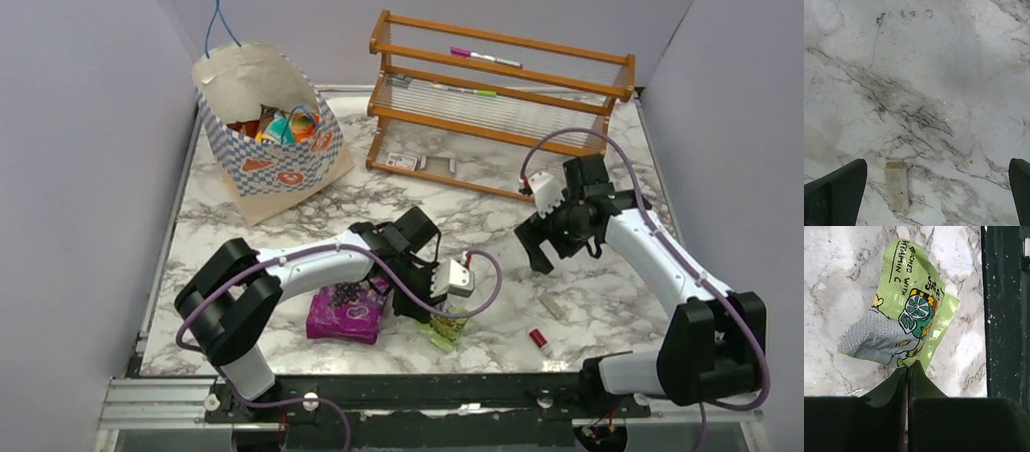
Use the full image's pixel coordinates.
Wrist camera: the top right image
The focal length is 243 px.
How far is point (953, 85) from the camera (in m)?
0.201
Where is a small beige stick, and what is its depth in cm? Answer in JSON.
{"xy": [897, 185], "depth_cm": 23.0}
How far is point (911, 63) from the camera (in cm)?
19.2
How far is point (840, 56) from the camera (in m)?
0.189
